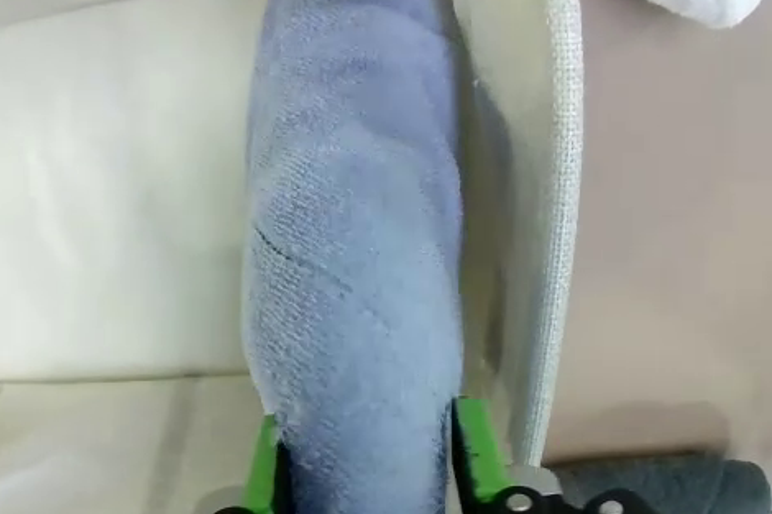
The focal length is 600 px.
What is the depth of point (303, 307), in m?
0.129
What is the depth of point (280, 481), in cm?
11.9
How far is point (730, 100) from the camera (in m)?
0.251
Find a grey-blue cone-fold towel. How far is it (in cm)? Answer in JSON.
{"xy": [355, 252], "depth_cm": 12.9}
